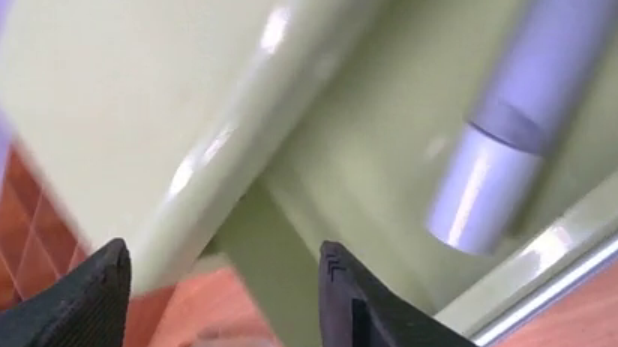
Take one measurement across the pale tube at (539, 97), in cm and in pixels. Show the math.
Real span ≈ 3.1 cm
Edge pixels: (492, 74), (570, 113)
Span in the image = √((570 − 492)² + (113 − 74)²) = 87 px
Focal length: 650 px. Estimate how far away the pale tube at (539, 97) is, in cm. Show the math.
Distance from the camera = focal length × real span / span in the image = 650 × 3.1 / 87 = 23.2 cm
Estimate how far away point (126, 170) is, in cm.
26.9
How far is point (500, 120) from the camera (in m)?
0.24
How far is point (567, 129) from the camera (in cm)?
23.9
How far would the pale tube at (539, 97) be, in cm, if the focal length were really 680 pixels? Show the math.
Distance from the camera = focal length × real span / span in the image = 680 × 3.1 / 87 = 24.2 cm
